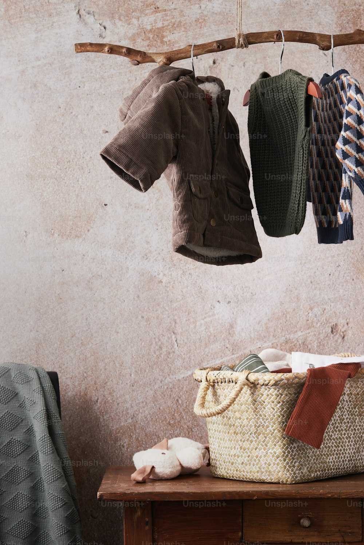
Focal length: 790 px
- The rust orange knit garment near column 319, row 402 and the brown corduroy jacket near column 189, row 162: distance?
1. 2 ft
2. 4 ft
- 1
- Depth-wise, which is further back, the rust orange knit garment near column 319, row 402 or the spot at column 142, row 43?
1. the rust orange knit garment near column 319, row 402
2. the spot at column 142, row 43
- 2
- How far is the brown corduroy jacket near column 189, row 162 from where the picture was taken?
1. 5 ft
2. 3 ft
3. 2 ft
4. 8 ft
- 1
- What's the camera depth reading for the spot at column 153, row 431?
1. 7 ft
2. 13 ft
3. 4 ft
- 1
